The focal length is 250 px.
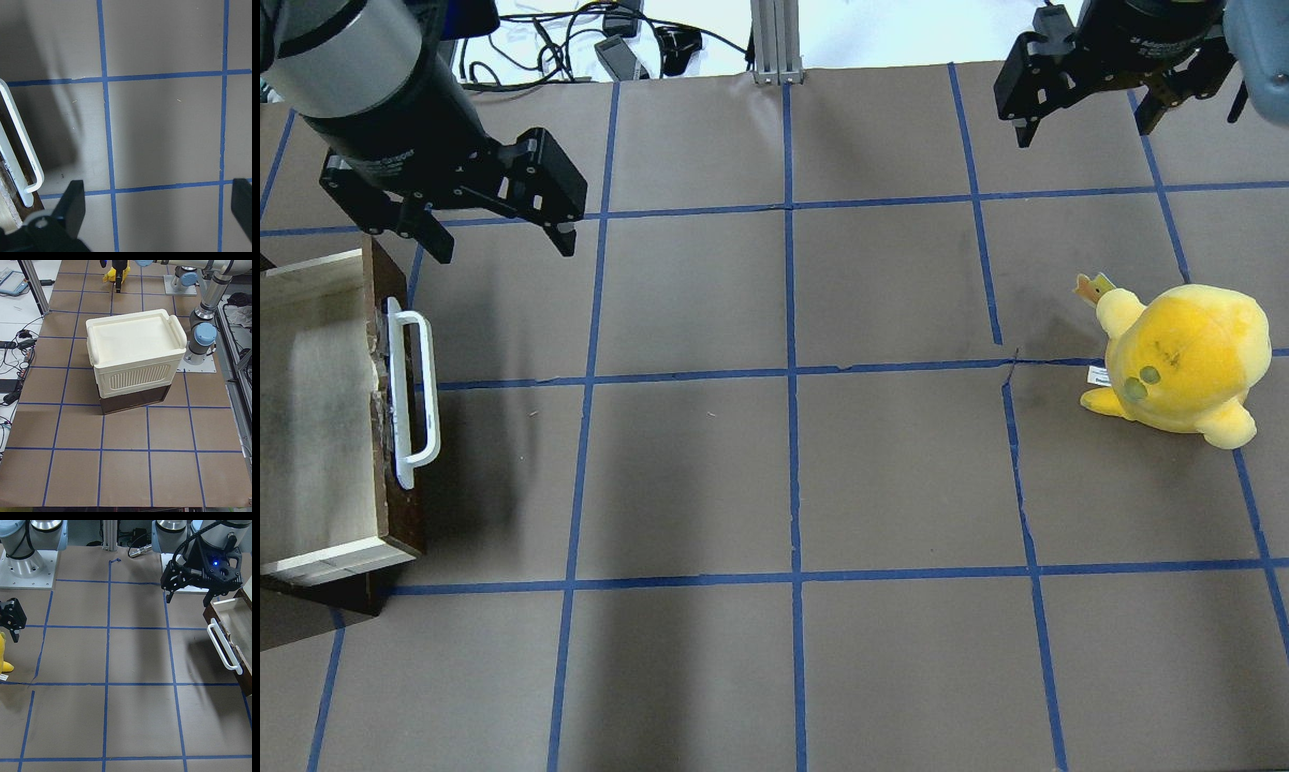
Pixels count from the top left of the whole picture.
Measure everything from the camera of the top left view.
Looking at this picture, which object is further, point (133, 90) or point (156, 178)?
point (156, 178)

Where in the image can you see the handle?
[15, 136]

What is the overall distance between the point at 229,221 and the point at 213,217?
0.132 ft

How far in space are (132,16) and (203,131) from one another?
0.264m

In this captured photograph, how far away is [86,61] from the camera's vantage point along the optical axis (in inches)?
18.38

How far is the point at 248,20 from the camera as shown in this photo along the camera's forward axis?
45.6 centimetres

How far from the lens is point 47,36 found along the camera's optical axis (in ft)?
1.496

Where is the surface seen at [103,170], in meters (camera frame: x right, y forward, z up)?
(-0.047, 0.513, -0.092)

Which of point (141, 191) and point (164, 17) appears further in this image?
point (141, 191)

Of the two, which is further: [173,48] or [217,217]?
[217,217]

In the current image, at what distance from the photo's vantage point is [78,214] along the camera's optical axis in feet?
0.434

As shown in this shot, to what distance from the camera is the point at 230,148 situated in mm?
509

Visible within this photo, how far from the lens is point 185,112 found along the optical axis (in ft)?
1.611

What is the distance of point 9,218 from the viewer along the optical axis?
37.8 centimetres

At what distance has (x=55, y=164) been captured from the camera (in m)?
0.508

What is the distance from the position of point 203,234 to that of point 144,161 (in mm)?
226

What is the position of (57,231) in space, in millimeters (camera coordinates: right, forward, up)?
(-26, 95, -40)

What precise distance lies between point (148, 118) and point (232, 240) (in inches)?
13.91
